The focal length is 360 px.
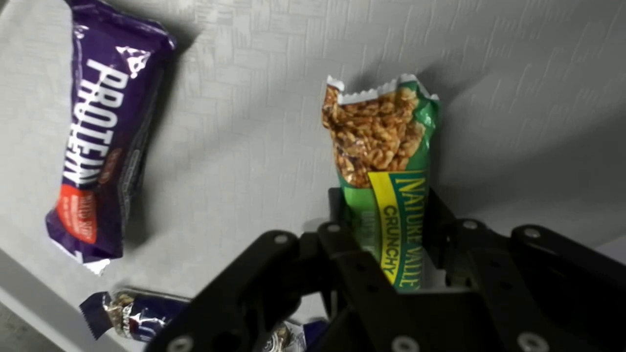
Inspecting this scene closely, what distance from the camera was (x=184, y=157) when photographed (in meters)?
0.189

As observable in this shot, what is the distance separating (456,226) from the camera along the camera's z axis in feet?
0.409

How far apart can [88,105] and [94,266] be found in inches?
3.94

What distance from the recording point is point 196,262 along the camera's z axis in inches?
8.66

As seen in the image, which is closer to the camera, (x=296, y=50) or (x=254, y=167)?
(x=296, y=50)

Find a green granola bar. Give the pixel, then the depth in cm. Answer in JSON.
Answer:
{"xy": [379, 137], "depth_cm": 13.8}

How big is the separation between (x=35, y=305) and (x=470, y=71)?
0.305 meters

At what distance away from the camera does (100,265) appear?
0.663ft

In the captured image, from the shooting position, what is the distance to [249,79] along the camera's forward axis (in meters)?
0.166

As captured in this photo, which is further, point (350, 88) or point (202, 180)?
point (202, 180)

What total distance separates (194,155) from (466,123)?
13.5cm

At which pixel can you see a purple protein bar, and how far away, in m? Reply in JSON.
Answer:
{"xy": [105, 132], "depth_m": 0.160}

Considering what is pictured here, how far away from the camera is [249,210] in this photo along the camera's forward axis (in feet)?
0.647

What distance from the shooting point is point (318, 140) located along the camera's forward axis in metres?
0.174

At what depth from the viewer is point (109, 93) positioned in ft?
0.508

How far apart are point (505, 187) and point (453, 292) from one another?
96mm

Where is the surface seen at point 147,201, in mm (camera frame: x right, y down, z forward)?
(-97, 17, 205)

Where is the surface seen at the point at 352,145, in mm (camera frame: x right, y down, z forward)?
(14, -10, 141)

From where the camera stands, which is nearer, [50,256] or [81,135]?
[81,135]
